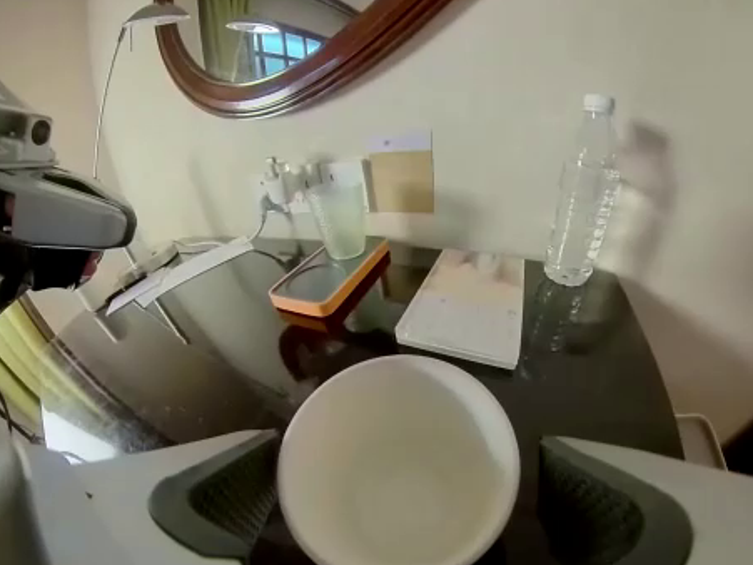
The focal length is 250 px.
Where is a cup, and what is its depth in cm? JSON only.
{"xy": [336, 206], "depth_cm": 29.6}
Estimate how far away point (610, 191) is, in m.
0.215
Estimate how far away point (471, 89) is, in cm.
24.9
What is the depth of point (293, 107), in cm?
31.3
